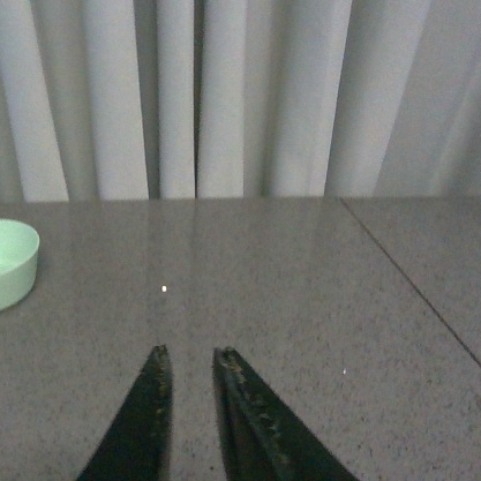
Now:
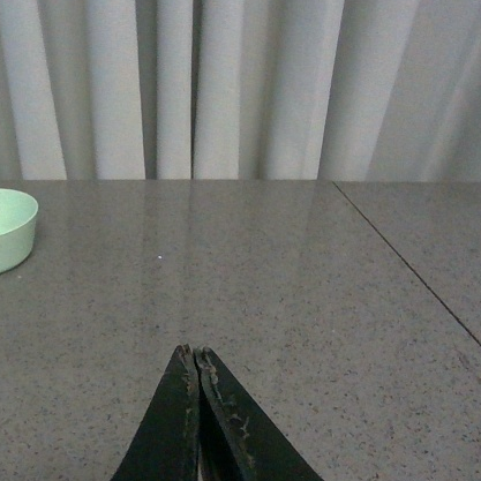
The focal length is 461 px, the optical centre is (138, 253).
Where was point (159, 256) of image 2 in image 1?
[164, 288]
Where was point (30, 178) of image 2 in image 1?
[32, 199]
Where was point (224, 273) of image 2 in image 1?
[230, 306]
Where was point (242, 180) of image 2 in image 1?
[247, 199]
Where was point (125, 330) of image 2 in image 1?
[130, 374]
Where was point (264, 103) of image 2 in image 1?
[269, 119]
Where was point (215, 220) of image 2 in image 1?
[220, 245]
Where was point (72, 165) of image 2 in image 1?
[73, 185]
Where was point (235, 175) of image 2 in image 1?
[240, 194]
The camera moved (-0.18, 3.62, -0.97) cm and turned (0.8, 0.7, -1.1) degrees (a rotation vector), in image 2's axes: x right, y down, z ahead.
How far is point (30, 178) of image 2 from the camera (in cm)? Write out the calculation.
In image 1: (32, 199)
Lens distortion: small
Without the rotation = (32, 199) rotated by (-0.8, -0.7, 1.1) degrees = (27, 203)
Parallax in y = 203 − 178 = 25 px
Pixels from centre = 203 − 253 = -50 px
Depth = (focal length × move down − pixels from centre × move ahead) ÷ parallax = (461 × 3.62 − (-50) × (-0.97)) ÷ 25 = (1668.82 − 48.5) ÷ 25 = 1620.32 ÷ 25 = 64.8 cm
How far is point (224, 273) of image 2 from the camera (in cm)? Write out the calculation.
In image 1: (230, 306)
Lens distortion: small
Without the rotation = (230, 306) rotated by (-0.8, -0.7, 1.1) degrees = (223, 314)
Parallax in y = 314 − 273 = 41 px
Pixels from centre = 314 − 253 = 61 px
Depth = (focal length × move down − pixels from centre × move ahead) ÷ parallax = (461 × 3.62 − 61 × (-0.97)) ÷ 41 = (1668.82 − (-59.17)) ÷ 41 = 1727.99 ÷ 41 = 42.1 cm
